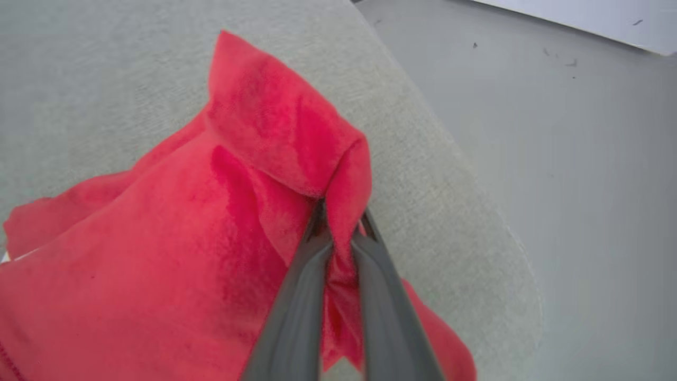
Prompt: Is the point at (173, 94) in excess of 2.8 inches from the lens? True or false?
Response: True

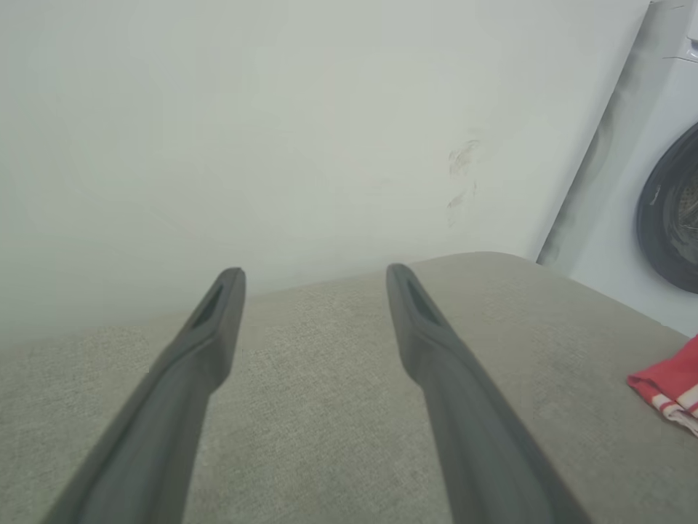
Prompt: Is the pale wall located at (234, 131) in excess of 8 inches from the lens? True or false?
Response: True

